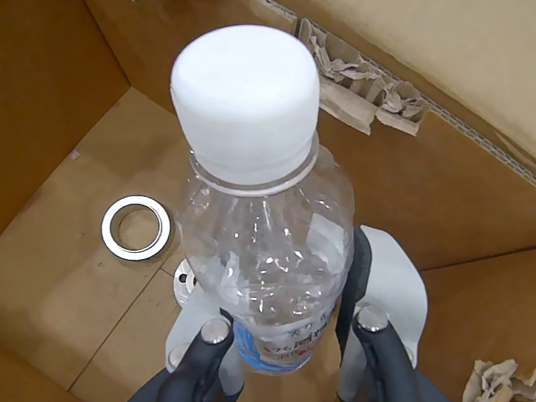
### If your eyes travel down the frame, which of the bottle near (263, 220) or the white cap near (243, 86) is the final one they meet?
the bottle

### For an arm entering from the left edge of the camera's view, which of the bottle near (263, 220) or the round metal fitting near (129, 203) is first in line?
the round metal fitting

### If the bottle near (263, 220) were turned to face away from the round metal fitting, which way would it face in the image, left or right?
right

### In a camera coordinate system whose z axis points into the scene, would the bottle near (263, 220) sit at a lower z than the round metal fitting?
yes

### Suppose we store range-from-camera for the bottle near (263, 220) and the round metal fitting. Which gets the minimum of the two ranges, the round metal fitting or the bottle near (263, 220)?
the bottle

